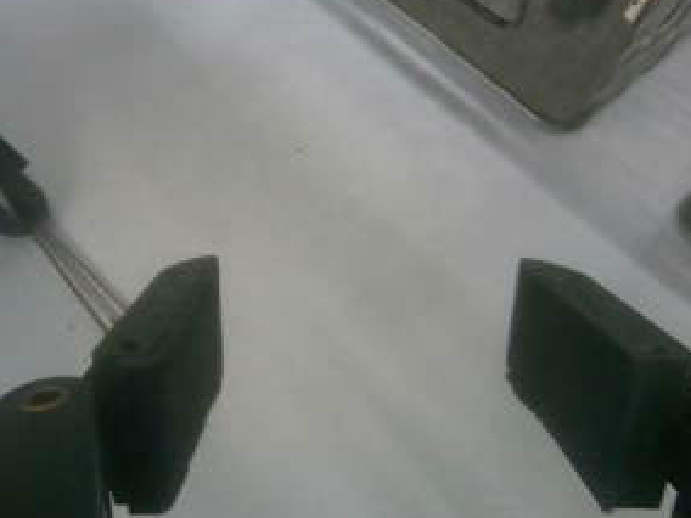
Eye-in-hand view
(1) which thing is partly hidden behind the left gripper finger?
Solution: the thin metal tool with a dark handle
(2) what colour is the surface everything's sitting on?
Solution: white or pale grey
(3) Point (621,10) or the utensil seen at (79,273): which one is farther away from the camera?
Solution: The utensil seen at (79,273).
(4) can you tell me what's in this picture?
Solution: two dark gripper fingers over a pale surface, with a thin metal tool with a dark handle on the left, part of a greyish-brown boxy object at the top right and a bit of something dark at the right edge.
